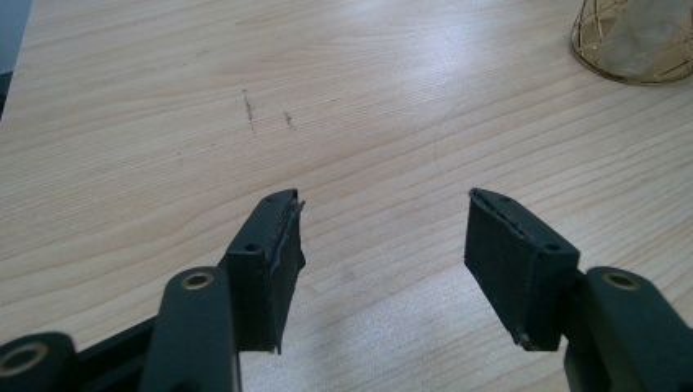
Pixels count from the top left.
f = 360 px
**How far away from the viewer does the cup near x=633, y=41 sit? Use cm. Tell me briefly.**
Approximately 18.6 cm.

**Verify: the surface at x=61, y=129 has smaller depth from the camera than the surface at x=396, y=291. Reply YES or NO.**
NO

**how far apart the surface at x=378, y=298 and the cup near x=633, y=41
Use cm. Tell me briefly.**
19.0 cm

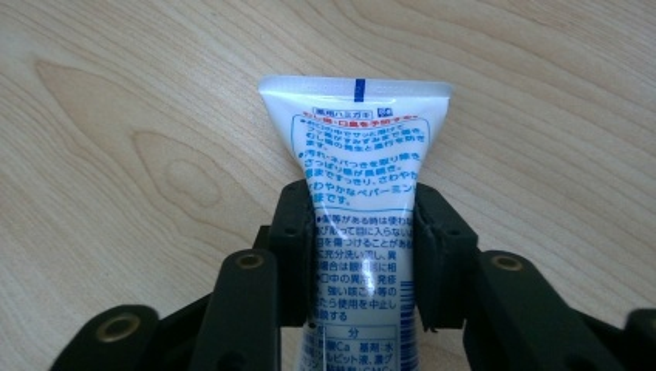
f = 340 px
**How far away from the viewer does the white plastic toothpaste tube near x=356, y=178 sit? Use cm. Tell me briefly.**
Approximately 8.8 cm.

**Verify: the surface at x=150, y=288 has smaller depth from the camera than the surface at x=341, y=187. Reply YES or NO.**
NO

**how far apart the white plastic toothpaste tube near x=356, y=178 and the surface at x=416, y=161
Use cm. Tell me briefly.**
1.7 cm

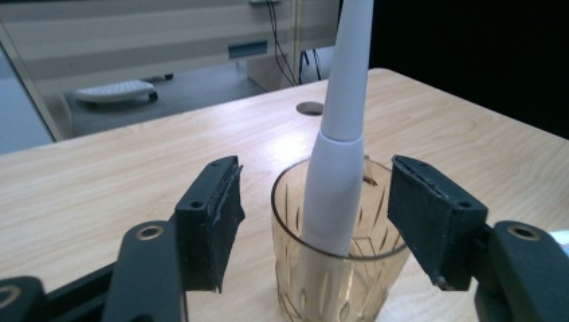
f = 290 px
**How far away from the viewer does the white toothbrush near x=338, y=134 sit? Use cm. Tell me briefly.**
Approximately 12.5 cm.

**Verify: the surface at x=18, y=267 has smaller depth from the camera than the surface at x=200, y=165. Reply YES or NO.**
YES

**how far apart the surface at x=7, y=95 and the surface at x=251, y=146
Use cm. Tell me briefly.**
112.0 cm

